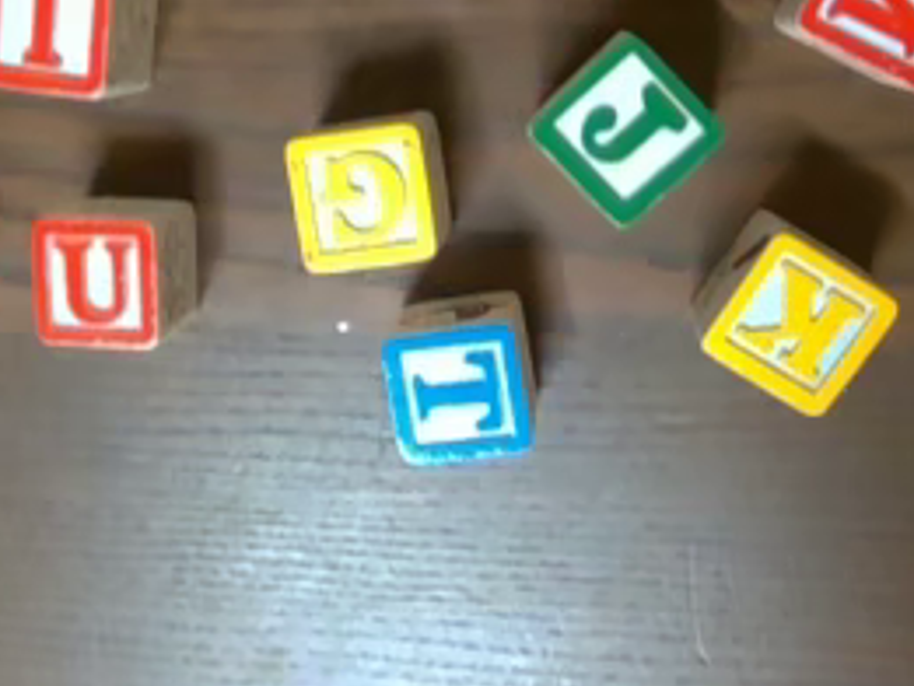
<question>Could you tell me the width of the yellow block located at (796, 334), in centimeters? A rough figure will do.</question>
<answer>About 3 centimeters.</answer>
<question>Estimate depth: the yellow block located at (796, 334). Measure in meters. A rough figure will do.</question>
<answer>The camera is 0.24 meters from the yellow block located at (796, 334).</answer>
